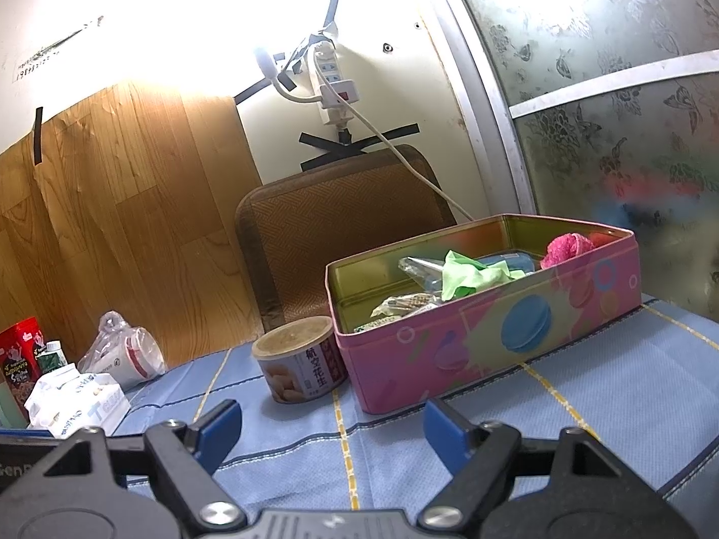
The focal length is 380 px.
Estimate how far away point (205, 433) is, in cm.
10.3
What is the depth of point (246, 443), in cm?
29.3
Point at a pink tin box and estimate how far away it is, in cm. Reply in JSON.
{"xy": [457, 344], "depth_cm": 26.6}
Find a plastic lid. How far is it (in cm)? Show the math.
Position in the image: (294, 337)
Edges: (252, 353), (331, 322)
Size in the image = sqrt((331 - 252)^2 + (353 - 322)^2) = 85 px
Real size ≈ 7.8 cm
Distance from the camera = focal length * real size / size in the image = 380 * 7.8 / 85 = 34.9 cm
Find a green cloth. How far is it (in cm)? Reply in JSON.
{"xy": [465, 275], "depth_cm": 32.1}
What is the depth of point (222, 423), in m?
0.118
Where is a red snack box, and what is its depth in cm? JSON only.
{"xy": [16, 348], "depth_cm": 46.9}
